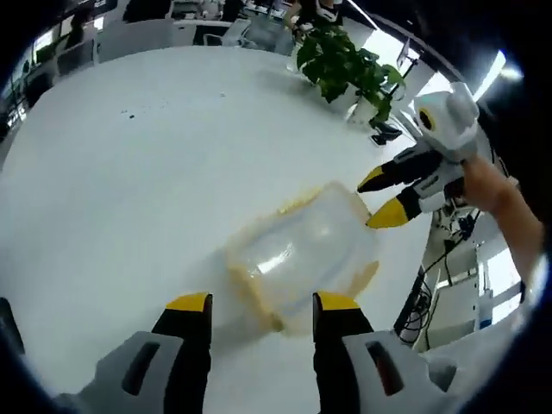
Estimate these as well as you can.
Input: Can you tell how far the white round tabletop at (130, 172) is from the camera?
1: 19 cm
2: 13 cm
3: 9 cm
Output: 1
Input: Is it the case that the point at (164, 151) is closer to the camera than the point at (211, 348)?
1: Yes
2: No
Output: 2
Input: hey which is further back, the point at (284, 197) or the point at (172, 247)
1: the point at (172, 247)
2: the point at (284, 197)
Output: 2
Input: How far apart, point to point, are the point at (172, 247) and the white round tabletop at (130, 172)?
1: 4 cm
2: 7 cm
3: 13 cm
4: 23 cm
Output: 3
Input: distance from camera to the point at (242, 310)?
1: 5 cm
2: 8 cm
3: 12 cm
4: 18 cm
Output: 4
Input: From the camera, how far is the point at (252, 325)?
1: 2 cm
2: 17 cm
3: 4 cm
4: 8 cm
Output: 2
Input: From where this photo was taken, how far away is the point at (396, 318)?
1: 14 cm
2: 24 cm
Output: 2
